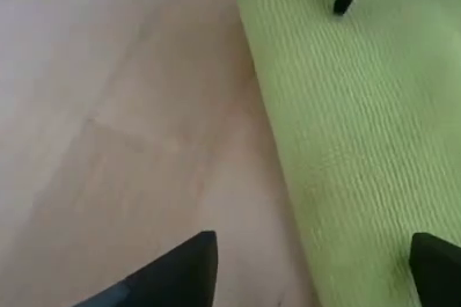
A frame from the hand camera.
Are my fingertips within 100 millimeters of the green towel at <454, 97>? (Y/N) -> Y
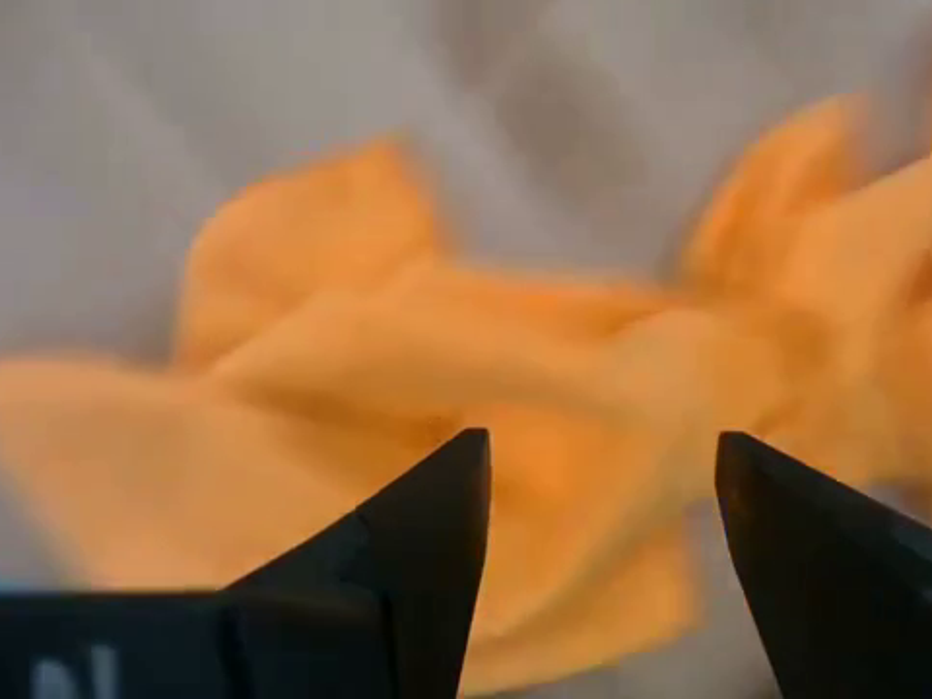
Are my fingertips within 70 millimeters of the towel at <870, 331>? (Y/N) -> N
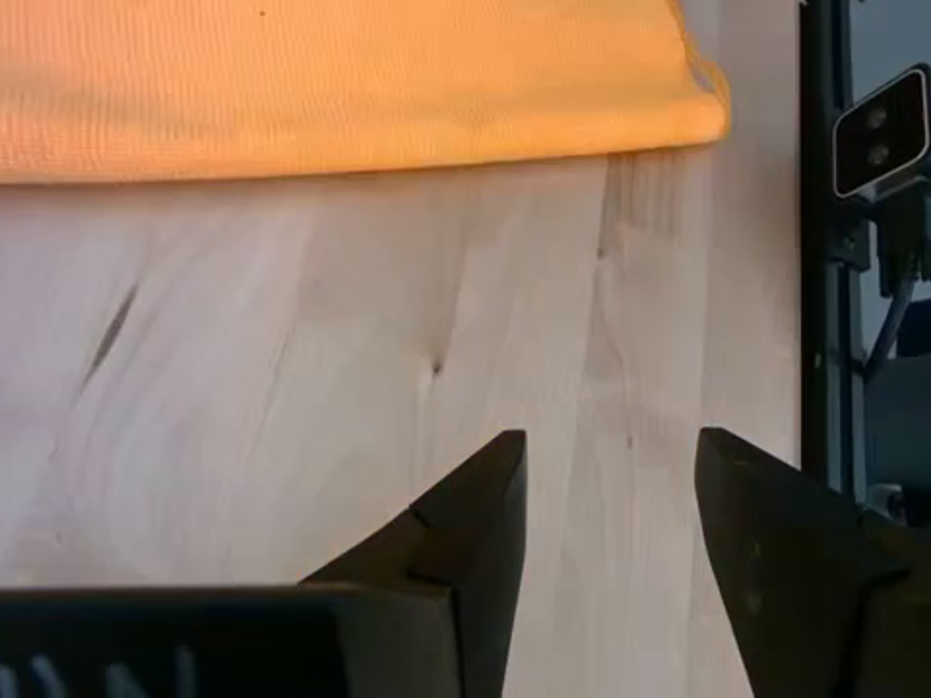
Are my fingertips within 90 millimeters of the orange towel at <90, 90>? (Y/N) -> N
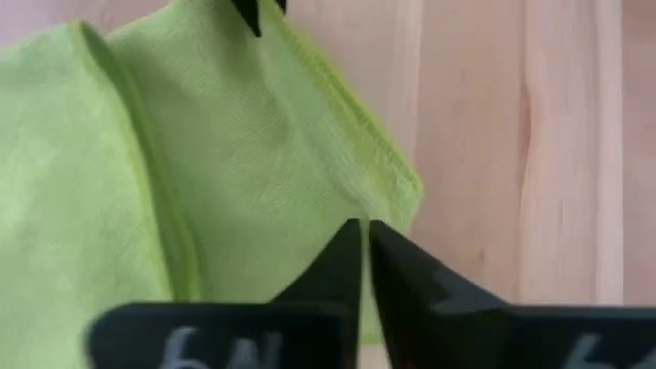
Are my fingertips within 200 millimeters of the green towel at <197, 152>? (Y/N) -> Y
